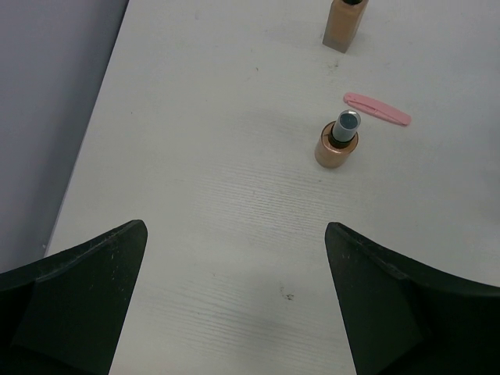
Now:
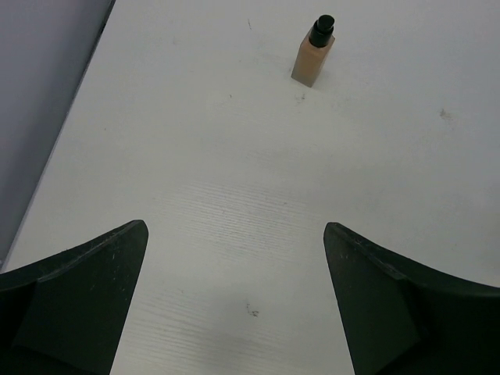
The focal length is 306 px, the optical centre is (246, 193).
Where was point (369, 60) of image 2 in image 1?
[412, 16]
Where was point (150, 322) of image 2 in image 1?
[183, 304]
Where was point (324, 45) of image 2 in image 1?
[358, 2]
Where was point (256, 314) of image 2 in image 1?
[291, 298]
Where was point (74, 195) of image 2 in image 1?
[106, 181]
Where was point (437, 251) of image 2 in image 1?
[496, 229]
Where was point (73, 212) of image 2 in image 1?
[105, 197]
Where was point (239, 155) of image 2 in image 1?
[268, 131]
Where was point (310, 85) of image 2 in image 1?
[344, 51]
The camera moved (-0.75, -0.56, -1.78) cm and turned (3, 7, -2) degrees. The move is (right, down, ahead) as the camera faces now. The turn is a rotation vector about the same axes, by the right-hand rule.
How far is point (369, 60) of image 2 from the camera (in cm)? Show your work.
Match in image 1: (412, 16)
Lens distortion: small
With the camera's turn undone = (412, 16) rotated by (-3, -7, 2) degrees = (368, 51)
Shift in y = 51 − 60 = -9 px, too small to triangulate
Estimated depth ≈ 41.8 cm
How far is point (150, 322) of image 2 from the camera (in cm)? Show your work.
Match in image 1: (183, 304)
Lens distortion: small
With the camera's turn undone = (183, 304) rotated by (-3, -7, 2) degrees = (137, 324)
Shift in x = 137 − 150 = -13 px
Pixels from centre = 137 − 246 = -109 px
Depth = (focal length × move right − pixels from centre × move ahead) ÷ shift = (306 × (-0.75) − (-109) × (-1.78)) ÷ (-13) = (-229.5 − 194.02) ÷ (-13) = -423.52 ÷ (-13) = 32.6 cm
